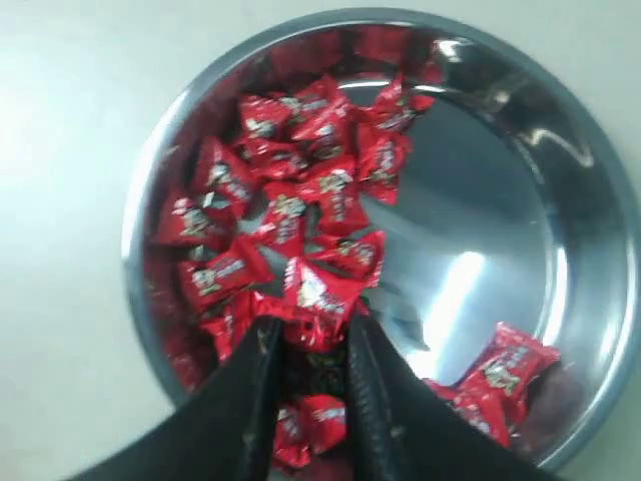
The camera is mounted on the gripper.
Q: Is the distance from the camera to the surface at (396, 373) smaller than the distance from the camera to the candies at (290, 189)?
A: yes
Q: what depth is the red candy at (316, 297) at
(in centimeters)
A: 23.6 centimetres
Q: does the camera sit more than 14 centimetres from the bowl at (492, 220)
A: yes
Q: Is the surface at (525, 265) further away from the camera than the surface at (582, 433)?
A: yes
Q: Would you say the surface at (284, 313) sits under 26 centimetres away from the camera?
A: yes
